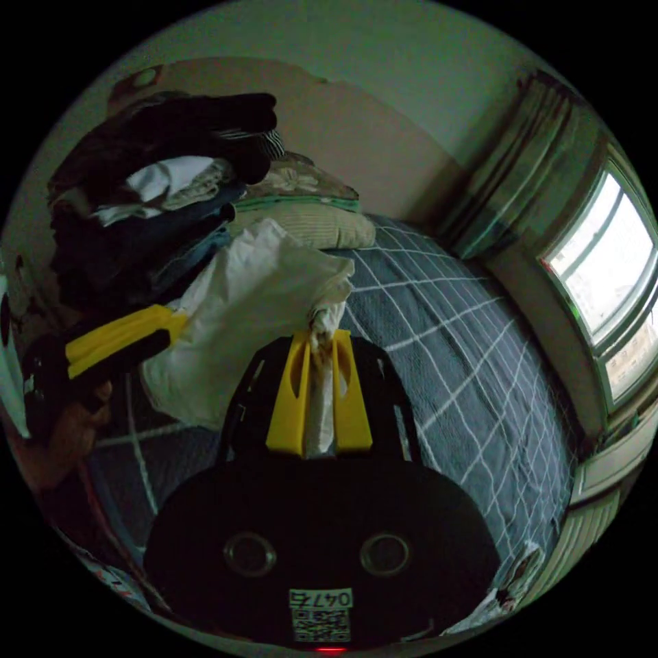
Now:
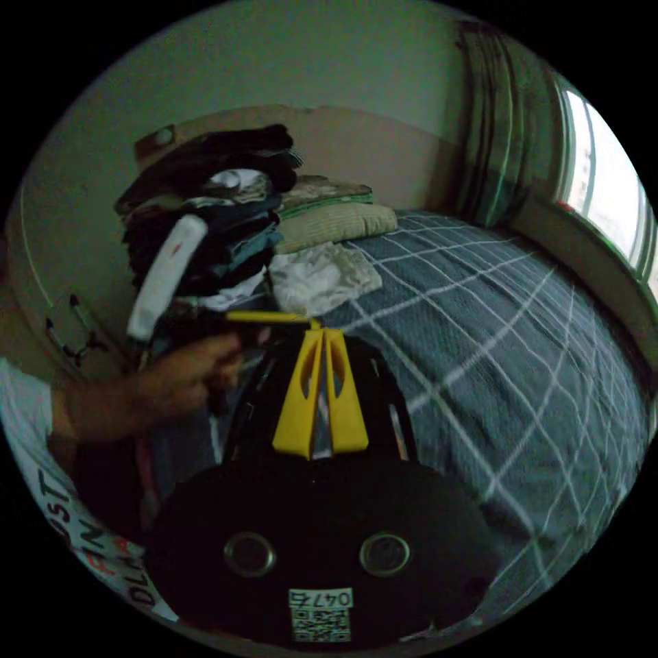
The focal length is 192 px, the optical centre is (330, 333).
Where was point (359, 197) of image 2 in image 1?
[342, 201]
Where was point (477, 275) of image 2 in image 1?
[438, 326]
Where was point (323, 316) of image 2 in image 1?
hidden
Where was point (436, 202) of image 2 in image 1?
[420, 217]
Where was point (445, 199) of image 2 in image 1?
[430, 216]
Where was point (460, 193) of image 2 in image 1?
[448, 218]
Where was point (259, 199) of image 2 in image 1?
[206, 197]
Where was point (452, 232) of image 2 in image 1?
[426, 258]
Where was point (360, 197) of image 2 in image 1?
[342, 202]
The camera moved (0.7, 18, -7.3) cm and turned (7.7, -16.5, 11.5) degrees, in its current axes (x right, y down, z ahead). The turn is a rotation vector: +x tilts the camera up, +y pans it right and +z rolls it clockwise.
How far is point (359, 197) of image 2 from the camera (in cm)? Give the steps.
In image 1: (342, 201)
Lens distortion: too large to triangulate
Depth by eye ≈ 70.4 cm
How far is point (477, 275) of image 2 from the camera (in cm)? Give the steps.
In image 1: (438, 326)
Lens distortion: too large to triangulate
Depth by eye ≈ 61.9 cm
